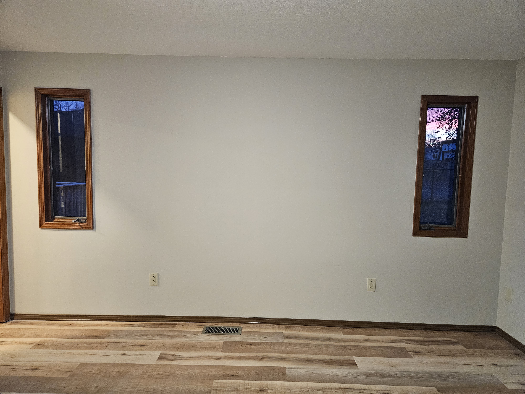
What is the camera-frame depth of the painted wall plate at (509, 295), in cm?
303.7
